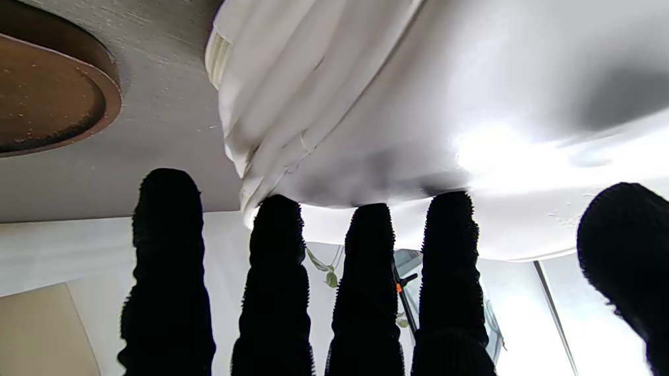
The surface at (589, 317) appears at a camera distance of 334.9 centimeters.
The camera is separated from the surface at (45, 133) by 19.5 centimeters.
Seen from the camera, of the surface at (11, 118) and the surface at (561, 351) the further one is the surface at (561, 351).
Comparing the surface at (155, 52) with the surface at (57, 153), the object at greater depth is the surface at (57, 153).
